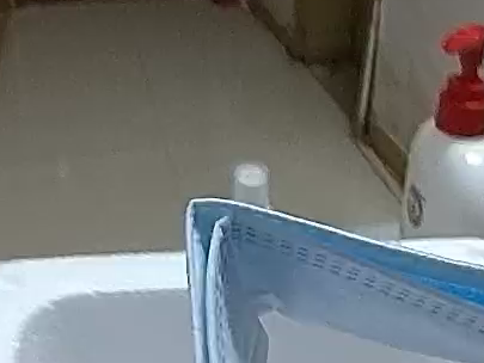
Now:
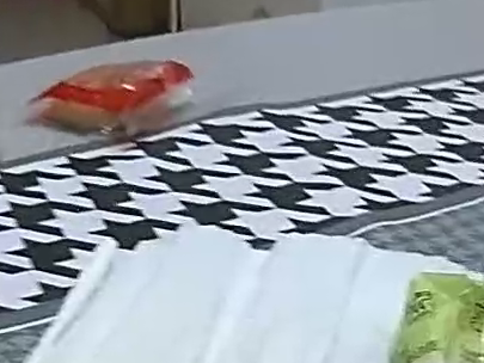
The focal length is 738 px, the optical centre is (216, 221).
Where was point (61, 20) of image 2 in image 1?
[235, 35]
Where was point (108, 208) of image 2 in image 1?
out of view
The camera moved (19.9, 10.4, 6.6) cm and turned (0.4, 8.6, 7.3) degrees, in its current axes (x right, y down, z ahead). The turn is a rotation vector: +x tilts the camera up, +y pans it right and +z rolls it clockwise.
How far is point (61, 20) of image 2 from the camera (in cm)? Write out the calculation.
In image 1: (235, 35)
Lens distortion: too large to triangulate
Estimated depth ≈ 317.4 cm
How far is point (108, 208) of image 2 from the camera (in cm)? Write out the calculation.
In image 1: out of view, so can't triangulate
Estimated depth ≈ 32.7 cm
